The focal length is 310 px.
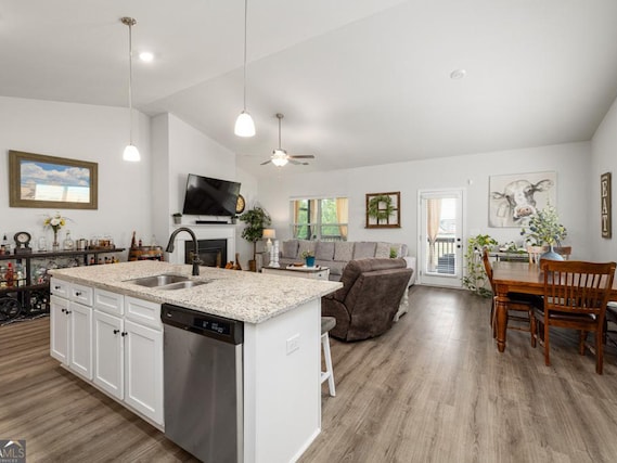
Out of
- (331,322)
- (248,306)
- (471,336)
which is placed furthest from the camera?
(471,336)

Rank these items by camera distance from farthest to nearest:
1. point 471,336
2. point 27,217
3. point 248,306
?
point 27,217
point 471,336
point 248,306

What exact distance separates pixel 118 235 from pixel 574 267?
20.8 feet

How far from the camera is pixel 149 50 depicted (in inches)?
137

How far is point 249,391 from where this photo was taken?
55.7 inches

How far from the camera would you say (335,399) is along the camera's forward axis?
230 centimetres

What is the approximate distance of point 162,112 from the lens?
5.80 metres

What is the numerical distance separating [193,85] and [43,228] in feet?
10.3

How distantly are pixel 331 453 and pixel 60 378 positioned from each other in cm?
235

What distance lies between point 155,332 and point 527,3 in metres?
4.13

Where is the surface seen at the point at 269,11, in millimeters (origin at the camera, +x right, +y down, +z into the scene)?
(-376, -2104, 2966)

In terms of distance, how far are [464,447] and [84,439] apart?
7.43 ft

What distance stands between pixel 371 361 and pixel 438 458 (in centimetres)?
122

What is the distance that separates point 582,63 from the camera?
3.59m

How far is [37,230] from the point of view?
15.1 ft

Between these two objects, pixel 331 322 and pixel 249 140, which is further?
pixel 249 140

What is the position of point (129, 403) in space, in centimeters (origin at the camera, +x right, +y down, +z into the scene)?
(-116, 111, 199)

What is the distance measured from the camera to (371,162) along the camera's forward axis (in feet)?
22.9

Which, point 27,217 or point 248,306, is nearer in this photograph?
point 248,306

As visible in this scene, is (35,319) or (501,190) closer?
(35,319)

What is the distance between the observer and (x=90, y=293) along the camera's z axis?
2.27 metres

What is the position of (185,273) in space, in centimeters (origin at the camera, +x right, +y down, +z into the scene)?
(-104, 36, 262)

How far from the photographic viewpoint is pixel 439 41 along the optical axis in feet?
11.3
